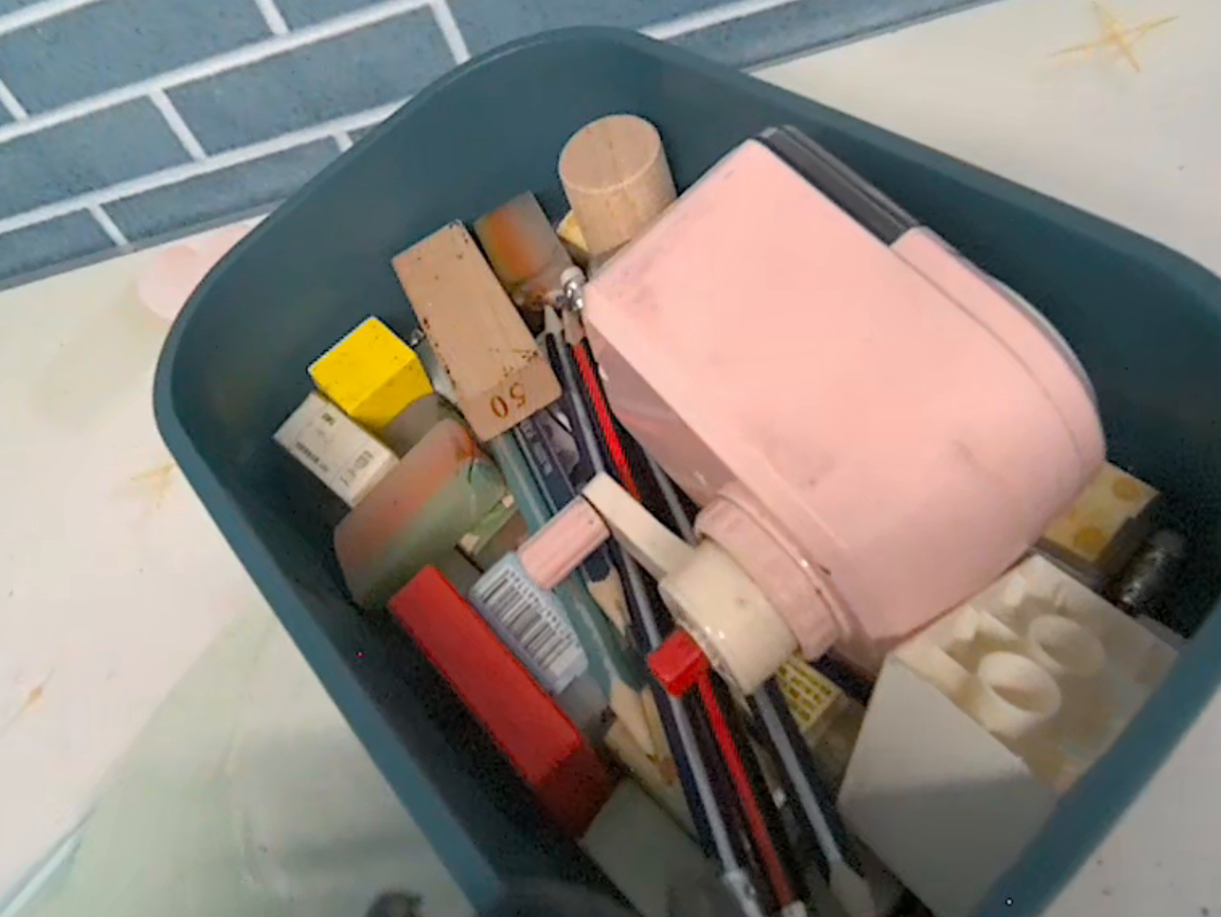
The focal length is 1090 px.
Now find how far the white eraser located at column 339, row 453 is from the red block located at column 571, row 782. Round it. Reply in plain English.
The actual distance between the red block located at column 571, row 782 and the white eraser located at column 339, row 453 is close to 4 in.

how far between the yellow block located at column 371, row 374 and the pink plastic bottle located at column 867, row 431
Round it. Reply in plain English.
The vector from the yellow block located at column 371, row 374 to the pink plastic bottle located at column 867, row 431 has a length of 6 in.

